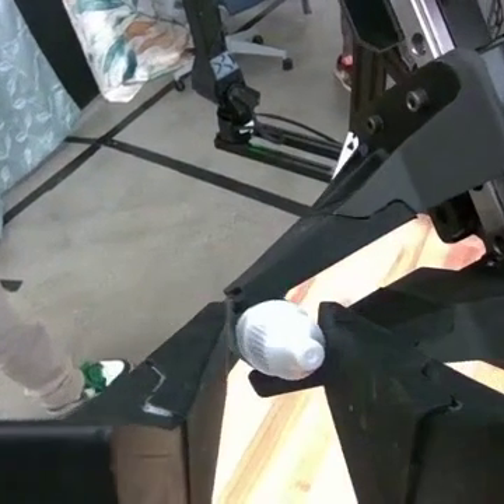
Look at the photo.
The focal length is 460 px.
Estimate how far from the lens the small vial @ (279,336) is. I need it in cm. Round it. Use a full sentence.
The range from the camera to the small vial @ (279,336) is 10 centimeters.
For a two-finger grasp, how wide is the small vial @ (279,336) in cm? Round it. Use a full sentence.
A gripper closing on the small vial @ (279,336) needs an opening of about 2 centimeters.
